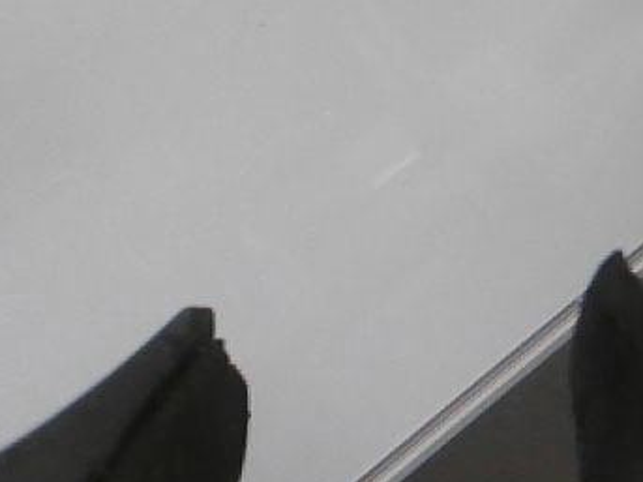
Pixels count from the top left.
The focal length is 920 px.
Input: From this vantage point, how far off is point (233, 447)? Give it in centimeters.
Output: ~12.3cm.
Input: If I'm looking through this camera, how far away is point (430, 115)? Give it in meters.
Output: ~0.362m.
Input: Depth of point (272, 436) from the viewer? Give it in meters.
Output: ~0.402m.
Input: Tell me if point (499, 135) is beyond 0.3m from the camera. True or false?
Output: True.
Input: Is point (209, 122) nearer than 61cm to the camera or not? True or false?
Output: True.
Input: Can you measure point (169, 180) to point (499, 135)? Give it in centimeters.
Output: ~14.0cm.
